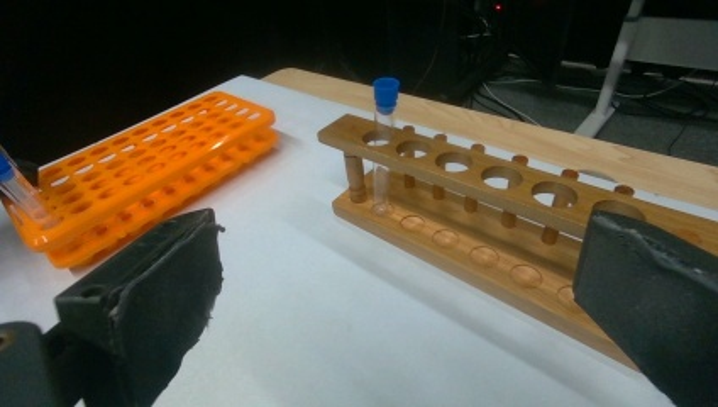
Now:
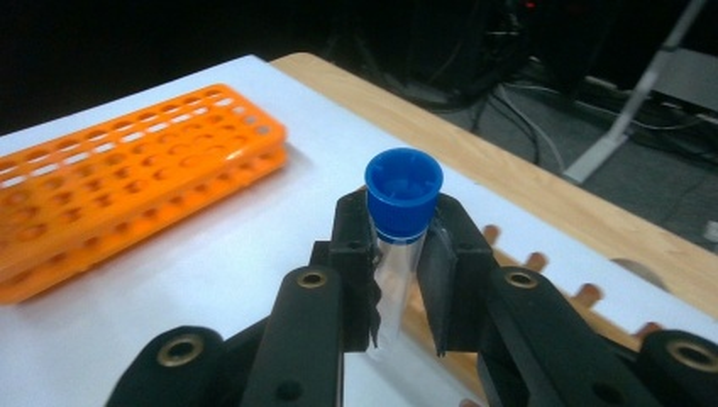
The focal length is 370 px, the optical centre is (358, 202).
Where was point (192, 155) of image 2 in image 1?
[199, 141]
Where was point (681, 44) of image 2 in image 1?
[642, 13]
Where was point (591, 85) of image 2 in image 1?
[570, 69]
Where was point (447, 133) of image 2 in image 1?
[419, 105]
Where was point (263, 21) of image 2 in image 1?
[252, 61]
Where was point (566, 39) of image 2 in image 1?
[537, 30]
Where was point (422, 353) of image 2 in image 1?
[405, 253]
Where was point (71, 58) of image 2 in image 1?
[88, 116]
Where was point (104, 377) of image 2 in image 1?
hidden
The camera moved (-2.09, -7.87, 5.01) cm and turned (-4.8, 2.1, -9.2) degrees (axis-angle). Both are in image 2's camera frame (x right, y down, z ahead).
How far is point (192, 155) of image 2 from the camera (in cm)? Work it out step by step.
In image 1: (199, 141)
Lens distortion: small
Without the rotation = (199, 141) rotated by (4.8, -2.1, 9.2) degrees = (194, 81)
Shift in y = 81 - 155 = -74 px
Pixels from centre = 81 - 202 = -121 px
Depth = (focal length × move down - pixels from centre × move ahead) / shift = (370 × (-7.87) - (-121) × 5.01) / (-74) = (-2911.9 - (-606.21)) / (-74) = -2305.69 / (-74) = 31.2 cm
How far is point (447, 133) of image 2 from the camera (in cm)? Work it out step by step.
In image 1: (419, 105)
Lens distortion: small
Without the rotation = (419, 105) rotated by (4.8, -2.1, 9.2) degrees = (424, 82)
Shift in y = 82 - 133 = -51 px
Pixels from centre = 82 - 202 = -120 px
Depth = (focal length × move down - pixels from centre × move ahead) / shift = (370 × (-7.87) - (-120) × 5.01) / (-51) = (-2911.9 - (-601.2)) / (-51) = -2310.7 / (-51) = 45.3 cm
